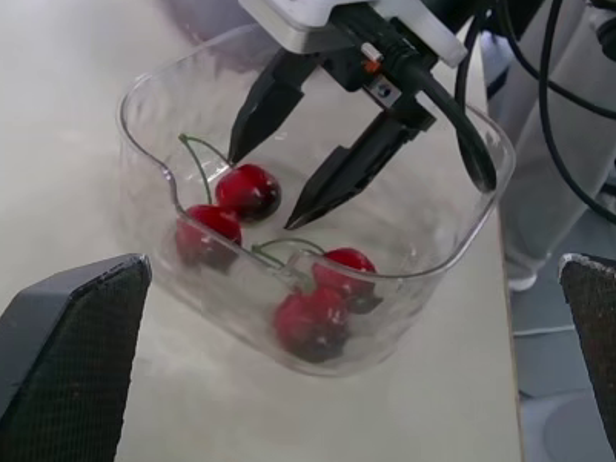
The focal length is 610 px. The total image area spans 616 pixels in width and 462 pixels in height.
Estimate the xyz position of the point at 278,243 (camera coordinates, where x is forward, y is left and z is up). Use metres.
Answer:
(0.309, 0.015, -0.006)

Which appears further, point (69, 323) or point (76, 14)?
point (76, 14)

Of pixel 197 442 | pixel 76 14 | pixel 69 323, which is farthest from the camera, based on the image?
pixel 76 14

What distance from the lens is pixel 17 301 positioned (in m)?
0.07

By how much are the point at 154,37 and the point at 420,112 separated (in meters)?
0.24

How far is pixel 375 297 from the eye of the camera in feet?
0.84

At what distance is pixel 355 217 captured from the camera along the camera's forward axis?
1.106 ft

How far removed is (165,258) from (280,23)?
0.12 m

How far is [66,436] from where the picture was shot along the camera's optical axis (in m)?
0.07

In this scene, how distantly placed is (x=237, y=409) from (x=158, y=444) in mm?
33

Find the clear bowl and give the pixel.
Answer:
[148, 106]

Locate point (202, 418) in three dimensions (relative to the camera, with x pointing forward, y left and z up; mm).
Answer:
(232, 41, -72)

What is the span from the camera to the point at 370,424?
0.814 feet

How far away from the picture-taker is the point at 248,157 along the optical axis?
0.35 m

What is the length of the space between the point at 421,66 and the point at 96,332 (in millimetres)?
176

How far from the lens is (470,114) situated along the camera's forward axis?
317 millimetres

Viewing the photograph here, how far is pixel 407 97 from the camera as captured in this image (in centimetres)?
25.1

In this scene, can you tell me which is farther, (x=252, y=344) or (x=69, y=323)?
(x=252, y=344)
